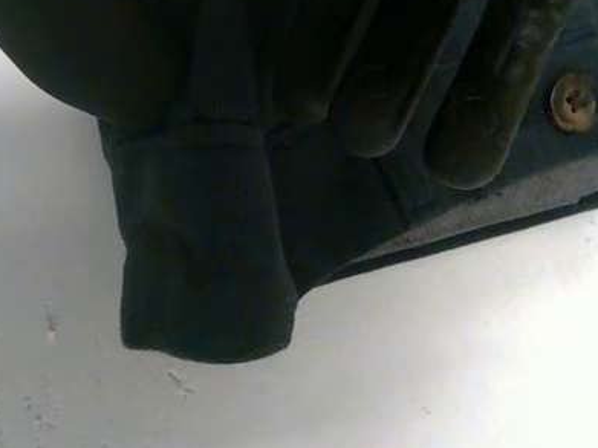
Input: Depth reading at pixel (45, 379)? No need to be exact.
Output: 27 cm from the camera.
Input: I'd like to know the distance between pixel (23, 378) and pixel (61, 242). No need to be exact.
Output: About 6 cm.
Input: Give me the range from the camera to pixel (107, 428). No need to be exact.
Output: Around 27 cm.
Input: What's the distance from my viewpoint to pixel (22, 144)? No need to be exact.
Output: 26 cm, roughly.
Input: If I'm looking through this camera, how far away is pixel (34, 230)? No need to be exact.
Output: About 27 cm.
